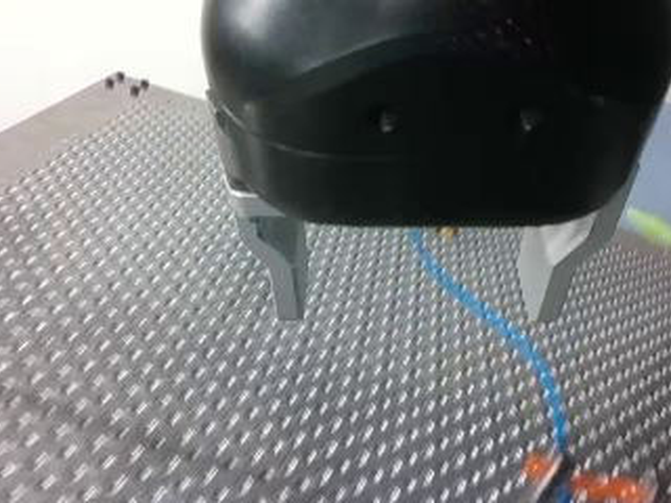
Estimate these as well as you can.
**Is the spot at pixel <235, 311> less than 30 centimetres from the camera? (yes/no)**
no

